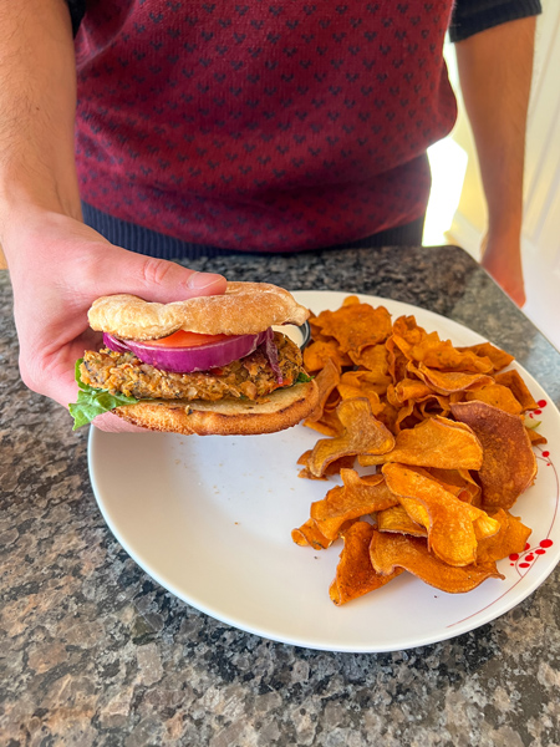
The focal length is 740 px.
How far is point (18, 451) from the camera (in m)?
0.393
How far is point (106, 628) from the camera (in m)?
0.313
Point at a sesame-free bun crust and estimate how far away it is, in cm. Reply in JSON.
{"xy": [198, 313], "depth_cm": 33.2}
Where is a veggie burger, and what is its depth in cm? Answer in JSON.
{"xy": [197, 362], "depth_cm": 35.1}
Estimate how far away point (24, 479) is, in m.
0.376
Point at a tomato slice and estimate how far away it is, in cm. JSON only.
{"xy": [187, 340], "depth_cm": 34.6}
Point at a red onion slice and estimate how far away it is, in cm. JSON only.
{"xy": [189, 354], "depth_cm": 34.6}
